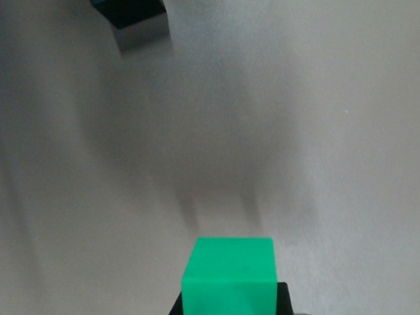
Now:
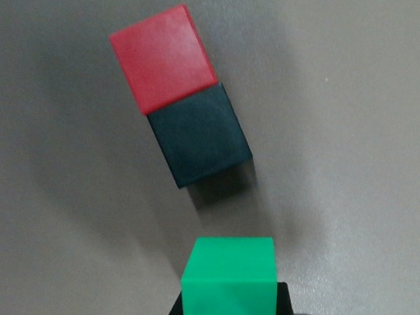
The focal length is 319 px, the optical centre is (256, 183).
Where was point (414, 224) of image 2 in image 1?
[298, 75]
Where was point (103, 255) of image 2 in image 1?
[44, 82]
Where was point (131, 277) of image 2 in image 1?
[66, 103]
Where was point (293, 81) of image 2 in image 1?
out of view
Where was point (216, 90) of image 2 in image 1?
out of view
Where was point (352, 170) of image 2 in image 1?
[248, 26]
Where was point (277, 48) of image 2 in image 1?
out of view
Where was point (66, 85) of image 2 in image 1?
out of view
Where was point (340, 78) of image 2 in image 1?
out of view
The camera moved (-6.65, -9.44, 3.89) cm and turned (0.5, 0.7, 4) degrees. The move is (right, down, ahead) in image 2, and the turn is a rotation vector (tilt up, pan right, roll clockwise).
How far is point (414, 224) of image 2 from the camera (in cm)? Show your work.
In image 1: (298, 75)
Lens distortion: small
Corrected for the turn = (298, 75) rotated by (-0.5, -0.7, -4) degrees = (286, 76)
Disparity in y = 76 - 224 = -148 px
Pixels from centre = 76 - 183 = -107 px
Depth = (focal length * move down - pixels from centre * move ahead) / disparity = (319 * (-9.44) - (-107) * 3.89) / (-148) = (-3011.36 - (-416.23)) / (-148) = -2595.13 / (-148) = 17.5 cm
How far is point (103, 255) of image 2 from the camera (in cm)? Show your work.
In image 1: (44, 82)
Lens distortion: small
Corrected for the turn = (44, 82) rotated by (-0.5, -0.7, -4) degrees = (32, 99)
Disparity in y = 99 - 255 = -156 px
Pixels from centre = 99 - 183 = -84 px
Depth = (focal length * move down - pixels from centre * move ahead) / disparity = (319 * (-9.44) - (-84) * 3.89) / (-156) = (-3011.36 - (-326.76)) / (-156) = -2684.6 / (-156) = 17.2 cm
